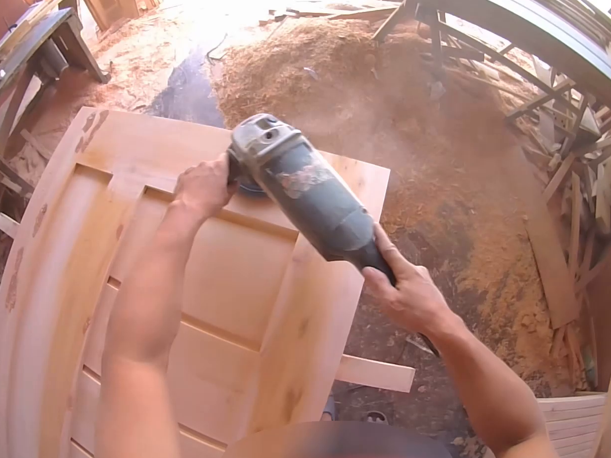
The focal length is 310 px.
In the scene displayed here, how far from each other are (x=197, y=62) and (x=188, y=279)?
207.6 cm

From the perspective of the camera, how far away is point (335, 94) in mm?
1446

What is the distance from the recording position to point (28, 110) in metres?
1.775

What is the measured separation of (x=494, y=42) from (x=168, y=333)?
10.618ft

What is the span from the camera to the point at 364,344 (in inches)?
52.76

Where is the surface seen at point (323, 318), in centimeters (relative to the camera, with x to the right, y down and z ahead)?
(3.1, 15.3, 50.9)

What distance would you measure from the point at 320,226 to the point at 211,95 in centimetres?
181.1

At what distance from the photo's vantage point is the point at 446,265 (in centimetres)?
145.0

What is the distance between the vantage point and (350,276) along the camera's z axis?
20.89 inches

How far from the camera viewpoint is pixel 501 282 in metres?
1.403

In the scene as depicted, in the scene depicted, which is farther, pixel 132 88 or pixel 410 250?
pixel 132 88

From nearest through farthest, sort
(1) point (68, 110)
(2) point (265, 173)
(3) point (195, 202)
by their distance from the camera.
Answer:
(3) point (195, 202)
(2) point (265, 173)
(1) point (68, 110)

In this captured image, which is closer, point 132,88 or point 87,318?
point 87,318

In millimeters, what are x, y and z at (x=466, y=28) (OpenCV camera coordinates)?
(1535, -1869, 2121)

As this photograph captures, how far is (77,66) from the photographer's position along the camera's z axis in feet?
5.177

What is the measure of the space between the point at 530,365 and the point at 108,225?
2.081m

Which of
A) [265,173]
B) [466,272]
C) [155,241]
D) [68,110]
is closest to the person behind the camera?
[155,241]

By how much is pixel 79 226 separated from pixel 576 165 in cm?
282.9

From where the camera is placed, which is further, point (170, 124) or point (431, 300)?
point (170, 124)

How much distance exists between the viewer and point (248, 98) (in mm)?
1673

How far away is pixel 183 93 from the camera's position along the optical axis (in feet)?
6.087

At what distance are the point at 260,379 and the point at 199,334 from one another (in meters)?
0.137

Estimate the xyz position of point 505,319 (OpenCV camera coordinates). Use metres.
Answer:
(1.082, 0.505, 1.341)
